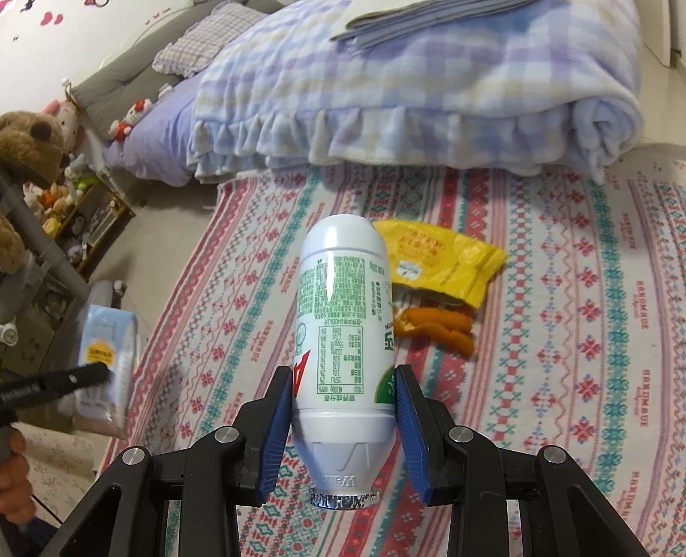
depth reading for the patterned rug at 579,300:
18.9 centimetres
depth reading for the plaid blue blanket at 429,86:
21.5 centimetres
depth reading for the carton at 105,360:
21.7 centimetres
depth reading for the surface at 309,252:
13.0 centimetres
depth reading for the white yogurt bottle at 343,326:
11.0 centimetres
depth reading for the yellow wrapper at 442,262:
23.2 centimetres
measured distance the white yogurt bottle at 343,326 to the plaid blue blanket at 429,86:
22.5 centimetres
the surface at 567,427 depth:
15.0 centimetres
